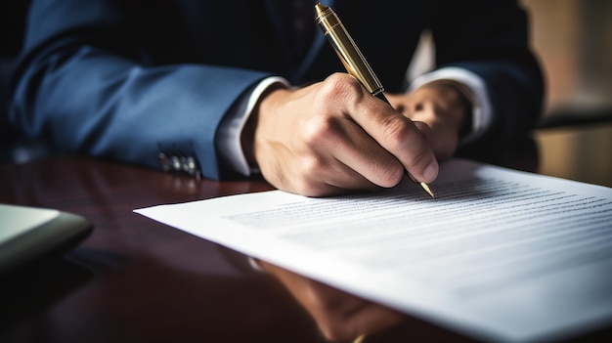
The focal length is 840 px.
Prompt: What is the distance between the camera and the pen barrel in millimetres?
Response: 600

